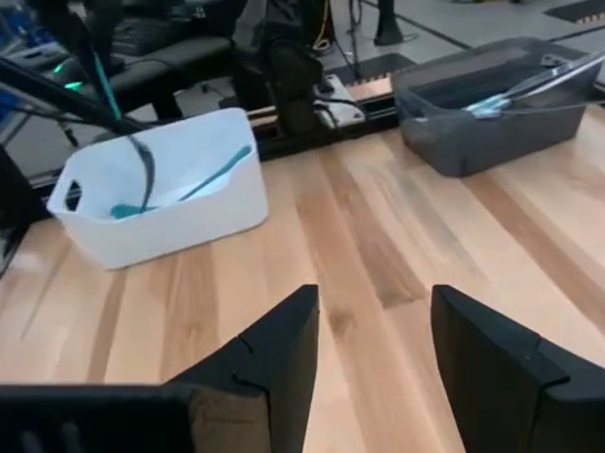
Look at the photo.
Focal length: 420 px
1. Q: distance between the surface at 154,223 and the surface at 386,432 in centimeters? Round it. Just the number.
29
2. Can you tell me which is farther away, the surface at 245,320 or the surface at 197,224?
surface at 197,224
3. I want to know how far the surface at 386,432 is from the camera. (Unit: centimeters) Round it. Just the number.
25
